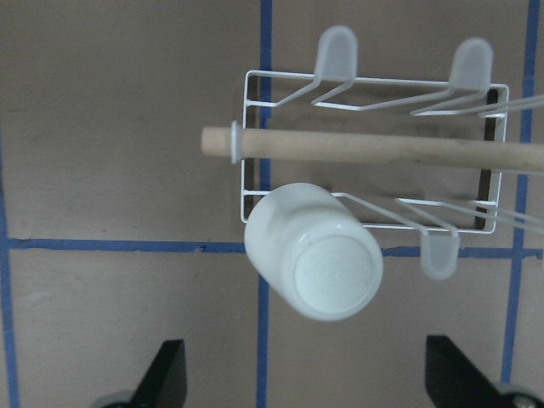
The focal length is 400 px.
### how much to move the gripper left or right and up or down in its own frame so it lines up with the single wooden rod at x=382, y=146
Right: 0.038 meters, up: 0.081 meters.

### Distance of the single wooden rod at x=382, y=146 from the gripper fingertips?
About 0.095 meters.

